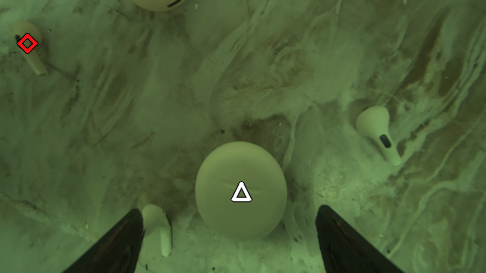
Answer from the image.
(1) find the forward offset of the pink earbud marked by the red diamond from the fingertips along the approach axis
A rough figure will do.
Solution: 66 mm.
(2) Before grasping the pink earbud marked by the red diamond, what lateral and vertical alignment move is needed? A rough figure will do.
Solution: Left by 124 mm, then up by 69 mm.
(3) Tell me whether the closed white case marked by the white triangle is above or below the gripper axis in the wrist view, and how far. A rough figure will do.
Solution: Up by 11 mm.
